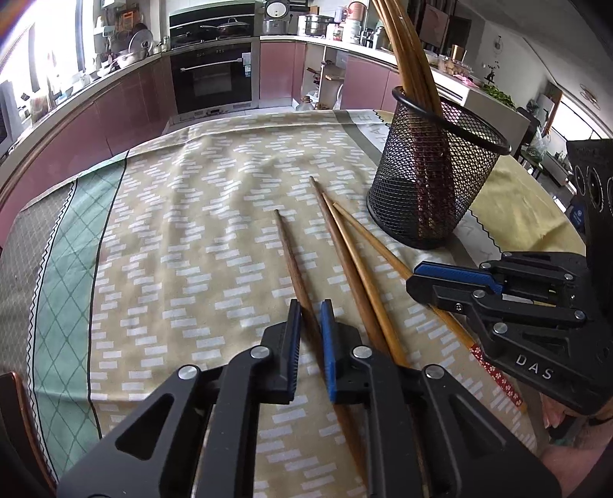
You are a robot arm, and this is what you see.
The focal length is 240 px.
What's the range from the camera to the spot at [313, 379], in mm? 107 mm
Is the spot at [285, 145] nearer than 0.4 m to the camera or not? yes
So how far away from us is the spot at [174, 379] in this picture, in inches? 2.4 in
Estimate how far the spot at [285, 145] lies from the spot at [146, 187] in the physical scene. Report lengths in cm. 14.9 cm
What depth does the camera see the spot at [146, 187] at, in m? 0.182 m
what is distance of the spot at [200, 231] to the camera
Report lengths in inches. 6.2 in
